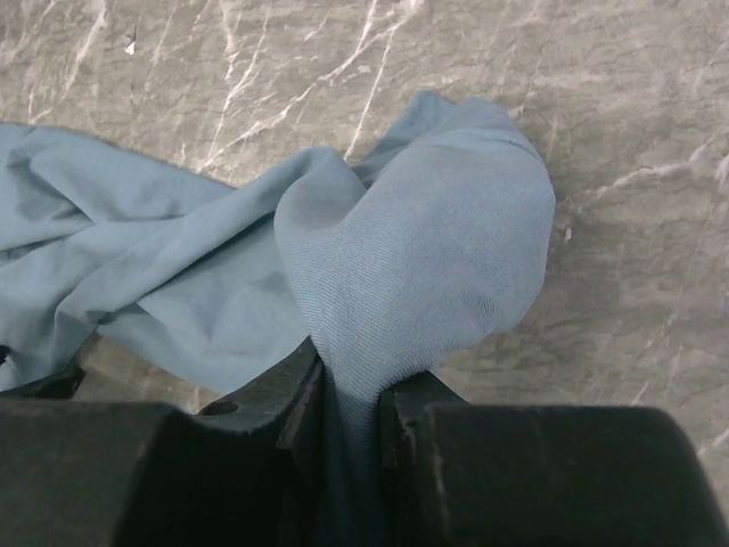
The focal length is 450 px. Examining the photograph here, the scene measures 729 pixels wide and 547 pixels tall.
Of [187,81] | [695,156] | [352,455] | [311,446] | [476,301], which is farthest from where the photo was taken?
[187,81]

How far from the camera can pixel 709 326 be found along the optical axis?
0.26 meters

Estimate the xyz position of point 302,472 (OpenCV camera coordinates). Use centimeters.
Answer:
(-1.2, 3.3, 7.3)

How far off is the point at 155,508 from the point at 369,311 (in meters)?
0.08

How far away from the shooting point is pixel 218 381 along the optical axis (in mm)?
325

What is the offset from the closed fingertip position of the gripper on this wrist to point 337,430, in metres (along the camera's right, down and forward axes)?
(-0.003, 0.019, -0.045)

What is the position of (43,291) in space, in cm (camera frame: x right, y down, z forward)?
(-26.2, 1.6, 35.1)

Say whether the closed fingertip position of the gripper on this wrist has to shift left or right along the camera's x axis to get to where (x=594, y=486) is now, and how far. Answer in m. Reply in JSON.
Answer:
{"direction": "right", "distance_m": 0.020}

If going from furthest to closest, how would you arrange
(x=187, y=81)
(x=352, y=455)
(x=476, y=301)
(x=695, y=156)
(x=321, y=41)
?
(x=187, y=81)
(x=321, y=41)
(x=695, y=156)
(x=476, y=301)
(x=352, y=455)

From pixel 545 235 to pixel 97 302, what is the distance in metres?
0.32

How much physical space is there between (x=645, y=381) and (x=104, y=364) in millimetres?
405

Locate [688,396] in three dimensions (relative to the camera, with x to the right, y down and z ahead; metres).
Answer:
(0.184, 0.073, 0.259)

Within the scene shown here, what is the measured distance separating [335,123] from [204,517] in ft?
0.98

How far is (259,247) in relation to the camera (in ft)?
1.02

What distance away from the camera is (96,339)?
1.234 ft

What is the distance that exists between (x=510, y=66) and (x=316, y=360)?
0.834 feet

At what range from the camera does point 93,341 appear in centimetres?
37.7

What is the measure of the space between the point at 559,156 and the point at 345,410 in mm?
234

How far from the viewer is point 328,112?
0.32 meters

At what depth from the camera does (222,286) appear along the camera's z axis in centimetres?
31.7

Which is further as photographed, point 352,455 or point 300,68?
point 300,68

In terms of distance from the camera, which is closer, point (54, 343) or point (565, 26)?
point (565, 26)

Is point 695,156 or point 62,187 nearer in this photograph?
point 695,156

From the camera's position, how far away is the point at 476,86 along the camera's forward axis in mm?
288

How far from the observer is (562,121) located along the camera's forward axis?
27.4 centimetres

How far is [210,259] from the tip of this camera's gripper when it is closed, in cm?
20.7

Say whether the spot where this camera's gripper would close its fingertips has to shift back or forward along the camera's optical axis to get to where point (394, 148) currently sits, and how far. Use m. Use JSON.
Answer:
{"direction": "forward", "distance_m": 0.141}
